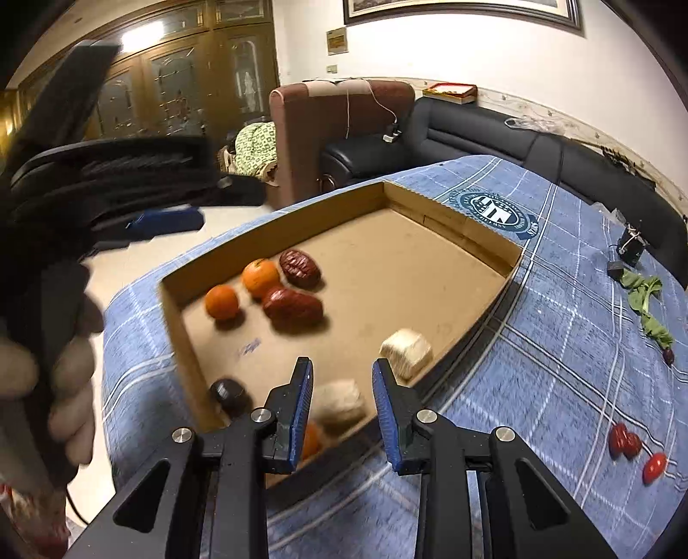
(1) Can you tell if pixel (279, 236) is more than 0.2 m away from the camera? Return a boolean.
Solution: True
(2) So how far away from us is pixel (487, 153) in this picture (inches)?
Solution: 41.9 in
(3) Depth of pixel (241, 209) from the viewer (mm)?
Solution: 2054 mm
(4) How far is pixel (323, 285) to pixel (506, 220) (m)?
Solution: 0.298 m
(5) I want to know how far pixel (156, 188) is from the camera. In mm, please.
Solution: 69 mm
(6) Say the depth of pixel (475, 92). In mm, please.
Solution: 1069 mm
